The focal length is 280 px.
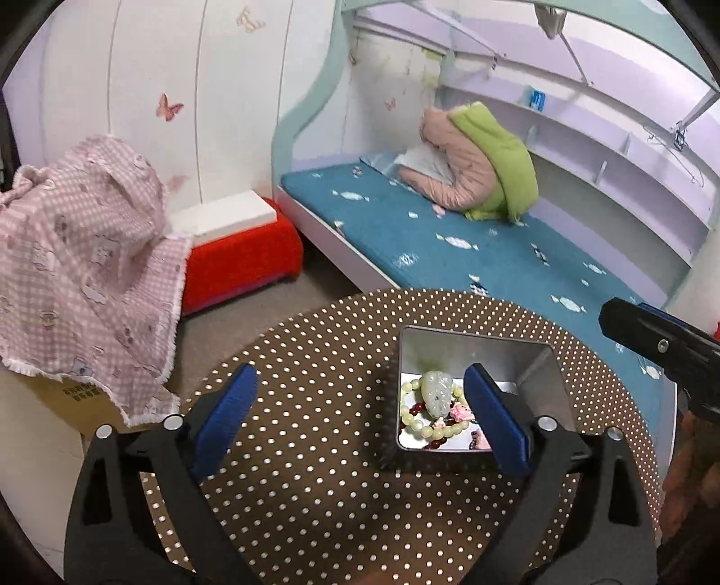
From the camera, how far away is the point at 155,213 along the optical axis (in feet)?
2.397

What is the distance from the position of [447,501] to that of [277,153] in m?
1.409

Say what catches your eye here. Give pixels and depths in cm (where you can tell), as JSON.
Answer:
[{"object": "pink checked cloth", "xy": [90, 270]}, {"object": "blue candy-print cover", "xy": [428, 234], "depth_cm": 101.9}, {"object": "round brown polka-dot table", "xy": [315, 473], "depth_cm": 16.9}, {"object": "square metal tin", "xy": [531, 360], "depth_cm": 21.8}, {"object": "pale green jade pendant", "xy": [437, 392], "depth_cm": 21.6}, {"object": "red stool", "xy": [243, 261], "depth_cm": 107.3}]

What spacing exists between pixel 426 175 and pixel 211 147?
40.37 inches

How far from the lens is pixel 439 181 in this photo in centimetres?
121.2

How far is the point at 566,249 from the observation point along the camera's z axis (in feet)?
3.795

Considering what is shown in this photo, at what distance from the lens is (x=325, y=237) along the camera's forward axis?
106.2 cm

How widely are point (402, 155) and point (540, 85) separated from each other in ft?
3.278

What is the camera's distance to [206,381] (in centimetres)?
20.9

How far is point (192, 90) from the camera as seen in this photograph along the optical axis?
75.4cm

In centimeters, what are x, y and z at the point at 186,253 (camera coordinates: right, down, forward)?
(-64.5, -13.6, 87.5)

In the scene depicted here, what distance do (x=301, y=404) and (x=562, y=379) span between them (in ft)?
0.725

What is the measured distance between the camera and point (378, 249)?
0.900 meters

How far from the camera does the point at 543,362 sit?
0.681ft

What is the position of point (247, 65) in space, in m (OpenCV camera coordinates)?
(-0.485, -0.970, 0.820)

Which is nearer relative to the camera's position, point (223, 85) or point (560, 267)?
point (223, 85)

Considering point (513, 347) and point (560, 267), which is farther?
point (560, 267)

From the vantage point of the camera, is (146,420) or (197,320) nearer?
(146,420)
